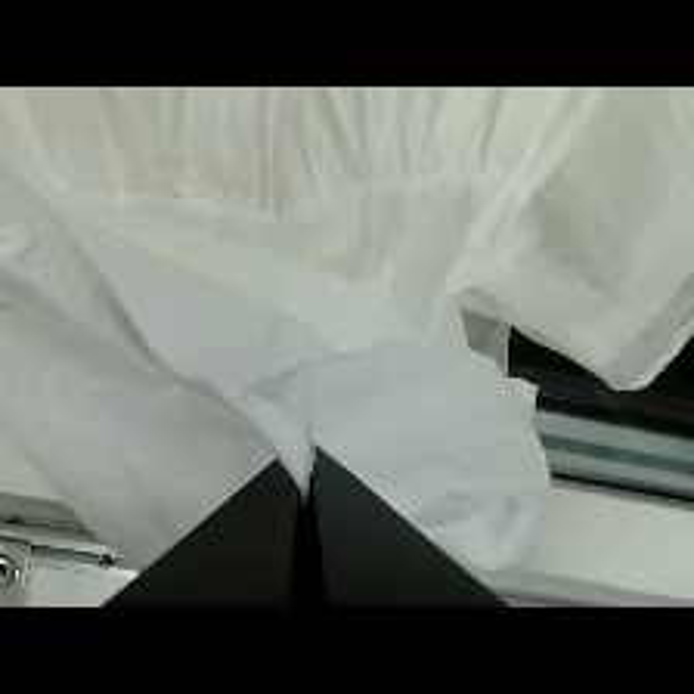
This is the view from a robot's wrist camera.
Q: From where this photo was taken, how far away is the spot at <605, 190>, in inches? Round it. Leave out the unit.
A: 12
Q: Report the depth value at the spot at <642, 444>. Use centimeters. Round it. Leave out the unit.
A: 45
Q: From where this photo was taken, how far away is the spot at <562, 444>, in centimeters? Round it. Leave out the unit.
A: 44
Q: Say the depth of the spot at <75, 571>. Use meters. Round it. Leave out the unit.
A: 0.42
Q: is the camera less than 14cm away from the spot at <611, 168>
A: no
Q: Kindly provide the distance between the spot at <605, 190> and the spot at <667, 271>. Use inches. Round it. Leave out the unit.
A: 2
